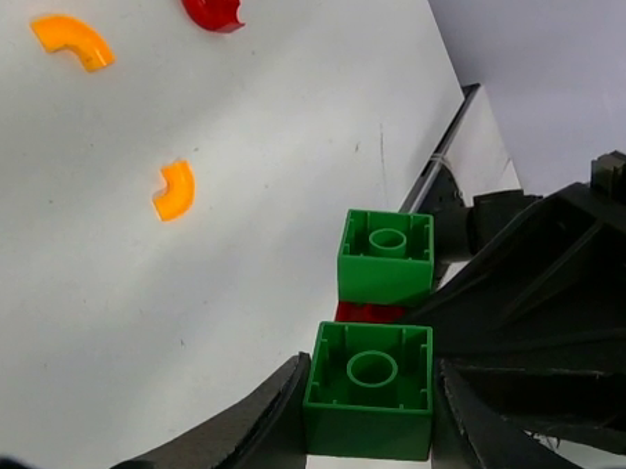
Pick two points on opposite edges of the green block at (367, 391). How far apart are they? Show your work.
Actual size ≈ 3.5 cm
Edges: (364, 457), (372, 323)
Size in pixels = sqrt((372 - 364)^2 + (457 - 323)^2) = 134 px
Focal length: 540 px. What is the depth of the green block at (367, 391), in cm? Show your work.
Depth = focal length * actual size / size in pixels = 540 * 3.5 / 134 = 14.1 cm
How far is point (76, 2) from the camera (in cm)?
31.6
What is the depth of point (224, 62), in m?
0.405
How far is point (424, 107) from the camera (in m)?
0.659
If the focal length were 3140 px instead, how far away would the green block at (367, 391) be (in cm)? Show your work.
Depth = focal length * actual size / size in pixels = 3140 * 3.5 / 134 = 82.0 cm
